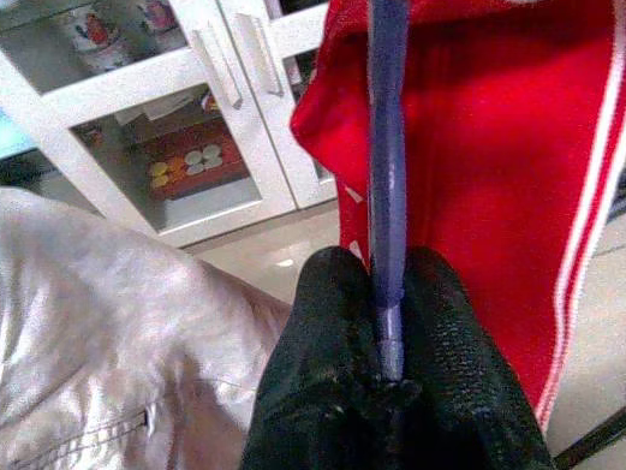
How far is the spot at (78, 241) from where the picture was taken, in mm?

Estimated at 242 mm.

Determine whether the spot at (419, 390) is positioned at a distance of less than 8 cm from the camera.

Yes.

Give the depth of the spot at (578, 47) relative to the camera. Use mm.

I'd say 88 mm.

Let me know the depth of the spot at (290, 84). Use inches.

Approximately 30.6 in.

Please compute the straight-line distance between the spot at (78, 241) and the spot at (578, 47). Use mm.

Around 228 mm.

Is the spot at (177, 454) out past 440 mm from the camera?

No.

